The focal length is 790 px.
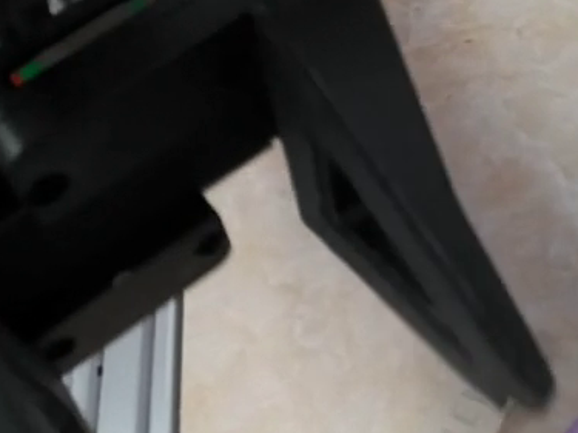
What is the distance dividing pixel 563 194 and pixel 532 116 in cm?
5.3

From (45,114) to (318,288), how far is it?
251 millimetres

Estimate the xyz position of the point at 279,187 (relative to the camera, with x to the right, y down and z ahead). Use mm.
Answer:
(-5, -15, 416)

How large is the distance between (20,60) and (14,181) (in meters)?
0.024

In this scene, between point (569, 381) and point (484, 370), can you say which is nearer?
point (484, 370)

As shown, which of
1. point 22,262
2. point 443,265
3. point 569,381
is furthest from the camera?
point 569,381

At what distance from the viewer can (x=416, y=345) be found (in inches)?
12.76

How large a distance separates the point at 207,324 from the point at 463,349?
0.828 ft

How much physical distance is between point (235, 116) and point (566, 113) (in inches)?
10.47

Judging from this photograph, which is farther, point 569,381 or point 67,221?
point 569,381

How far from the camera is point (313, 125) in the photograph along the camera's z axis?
0.138 meters

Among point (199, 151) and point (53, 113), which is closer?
point (53, 113)

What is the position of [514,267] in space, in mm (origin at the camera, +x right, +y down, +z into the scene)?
(96, 22, 329)

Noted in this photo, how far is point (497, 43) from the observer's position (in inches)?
16.47

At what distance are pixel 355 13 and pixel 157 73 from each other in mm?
34

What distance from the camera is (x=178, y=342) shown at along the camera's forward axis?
1.233 feet

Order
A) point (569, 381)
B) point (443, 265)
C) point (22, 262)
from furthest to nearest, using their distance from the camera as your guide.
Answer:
1. point (569, 381)
2. point (22, 262)
3. point (443, 265)

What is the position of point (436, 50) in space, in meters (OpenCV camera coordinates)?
(0.084, -0.094, 0.434)

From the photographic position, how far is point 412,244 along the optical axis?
12.6 cm

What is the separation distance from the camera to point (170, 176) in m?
0.152

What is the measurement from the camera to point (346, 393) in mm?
324

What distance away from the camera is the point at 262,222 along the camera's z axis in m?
0.404

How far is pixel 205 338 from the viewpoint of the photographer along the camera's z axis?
0.372 meters
